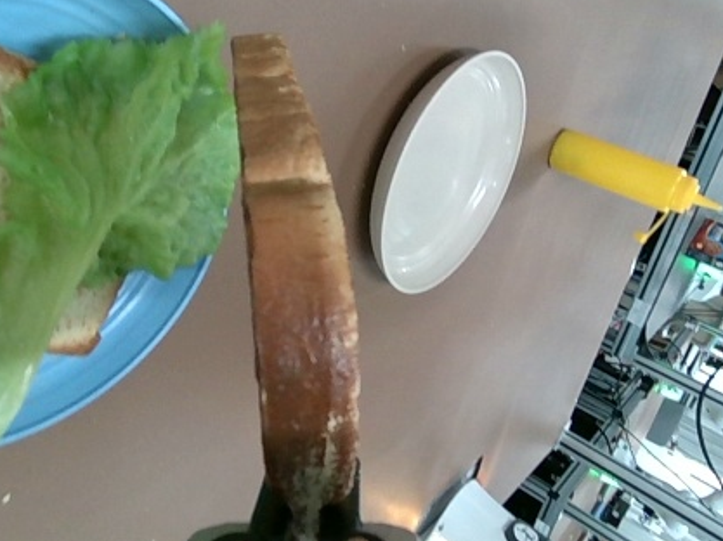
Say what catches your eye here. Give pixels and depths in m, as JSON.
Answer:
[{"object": "lettuce", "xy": [84, 208], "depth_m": 0.244}]

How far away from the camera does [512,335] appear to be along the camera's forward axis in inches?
37.15

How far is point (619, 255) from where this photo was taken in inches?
52.47

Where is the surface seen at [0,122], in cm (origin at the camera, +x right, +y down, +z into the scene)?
(-12.6, -5.2, 23.0)

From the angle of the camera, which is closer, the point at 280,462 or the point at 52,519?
the point at 280,462

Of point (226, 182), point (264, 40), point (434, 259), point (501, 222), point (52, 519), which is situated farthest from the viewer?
point (501, 222)

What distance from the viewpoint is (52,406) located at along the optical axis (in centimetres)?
30.6

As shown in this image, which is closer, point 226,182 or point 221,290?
point 226,182

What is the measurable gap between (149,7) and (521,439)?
1.18 m

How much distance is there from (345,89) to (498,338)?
56.1cm

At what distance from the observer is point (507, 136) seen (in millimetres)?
577

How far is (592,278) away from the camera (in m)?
1.21

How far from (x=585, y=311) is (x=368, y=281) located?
846 millimetres

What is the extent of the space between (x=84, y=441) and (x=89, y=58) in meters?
0.21

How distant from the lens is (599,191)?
0.99 meters

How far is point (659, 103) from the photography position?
1059 mm

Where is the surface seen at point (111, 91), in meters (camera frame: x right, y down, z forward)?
(-0.095, -0.069, 0.252)

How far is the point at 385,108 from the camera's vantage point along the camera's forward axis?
1.483 ft
